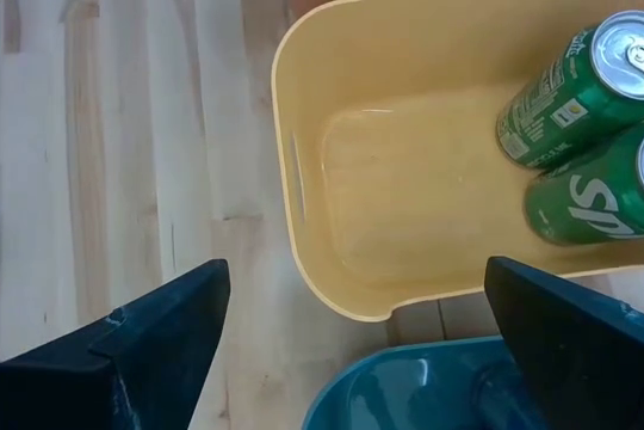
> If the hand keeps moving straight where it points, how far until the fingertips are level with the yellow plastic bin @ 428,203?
0.208 m forward.
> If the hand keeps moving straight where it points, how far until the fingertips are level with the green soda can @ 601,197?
0.116 m forward.
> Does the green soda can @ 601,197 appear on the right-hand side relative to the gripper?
yes
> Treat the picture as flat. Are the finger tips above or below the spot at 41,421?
In the picture, the finger tips are above the spot at 41,421.
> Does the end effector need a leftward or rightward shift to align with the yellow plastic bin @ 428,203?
Right, I think.
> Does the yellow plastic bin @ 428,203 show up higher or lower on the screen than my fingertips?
The yellow plastic bin @ 428,203 is higher in the photo.
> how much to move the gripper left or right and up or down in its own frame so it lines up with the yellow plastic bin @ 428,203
Move 0.071 m right and 0.051 m down.
